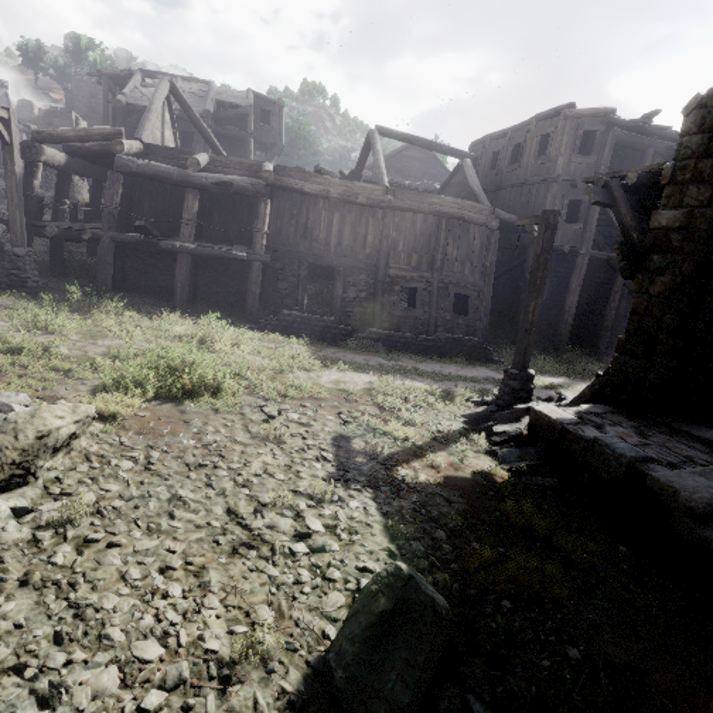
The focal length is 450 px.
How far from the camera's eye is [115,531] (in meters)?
4.57

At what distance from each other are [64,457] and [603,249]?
987 inches

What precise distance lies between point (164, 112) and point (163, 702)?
22902 millimetres

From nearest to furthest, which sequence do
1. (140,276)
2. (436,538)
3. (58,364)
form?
(436,538)
(58,364)
(140,276)

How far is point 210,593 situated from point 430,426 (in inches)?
231

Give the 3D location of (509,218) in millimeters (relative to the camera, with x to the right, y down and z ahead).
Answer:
(6528, -5810, 19251)

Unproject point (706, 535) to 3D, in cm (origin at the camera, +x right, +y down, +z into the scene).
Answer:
(443, 226, 551)

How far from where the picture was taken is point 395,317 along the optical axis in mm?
19351

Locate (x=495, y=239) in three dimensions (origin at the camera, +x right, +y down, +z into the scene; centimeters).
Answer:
(596, -494, 1934)

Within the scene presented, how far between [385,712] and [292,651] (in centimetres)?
96

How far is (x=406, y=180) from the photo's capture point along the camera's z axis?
35.7m

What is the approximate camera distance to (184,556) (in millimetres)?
4463

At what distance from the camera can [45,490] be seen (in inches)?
198

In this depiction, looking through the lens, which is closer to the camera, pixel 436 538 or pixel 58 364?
pixel 436 538

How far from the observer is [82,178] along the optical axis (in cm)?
4179

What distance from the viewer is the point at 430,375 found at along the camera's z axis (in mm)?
12973

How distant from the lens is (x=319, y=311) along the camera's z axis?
20.4m

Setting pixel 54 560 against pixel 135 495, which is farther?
pixel 135 495

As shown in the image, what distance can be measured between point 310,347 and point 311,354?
764mm

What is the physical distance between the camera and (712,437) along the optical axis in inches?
306

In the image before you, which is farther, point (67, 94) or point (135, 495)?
point (67, 94)

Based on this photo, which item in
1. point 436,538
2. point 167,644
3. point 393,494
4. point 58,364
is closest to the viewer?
point 167,644

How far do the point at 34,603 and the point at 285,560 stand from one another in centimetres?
212
